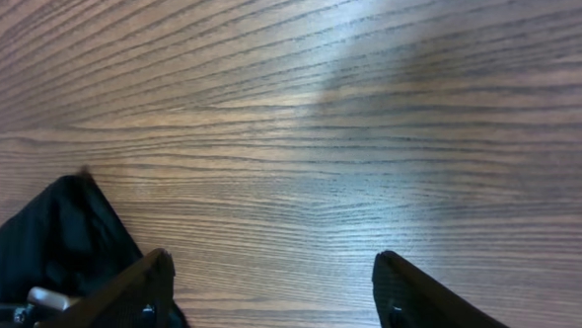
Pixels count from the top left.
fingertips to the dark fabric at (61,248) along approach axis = 5.5 in.
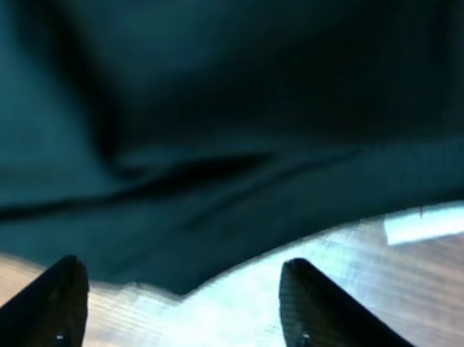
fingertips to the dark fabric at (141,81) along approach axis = 2.8 in.
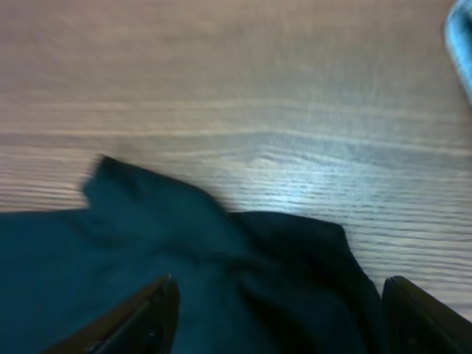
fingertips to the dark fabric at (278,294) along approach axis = 3.3 in.
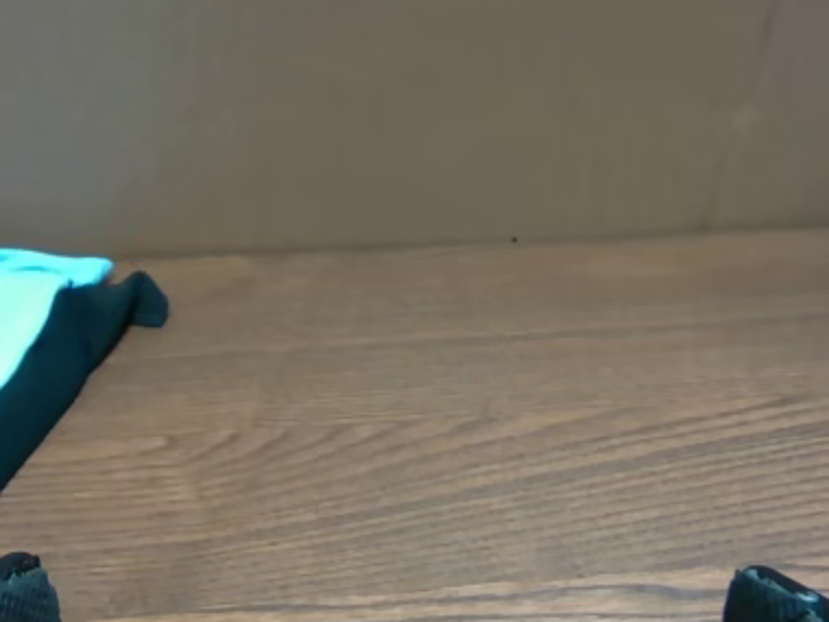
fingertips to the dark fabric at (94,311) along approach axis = 14.6 in.
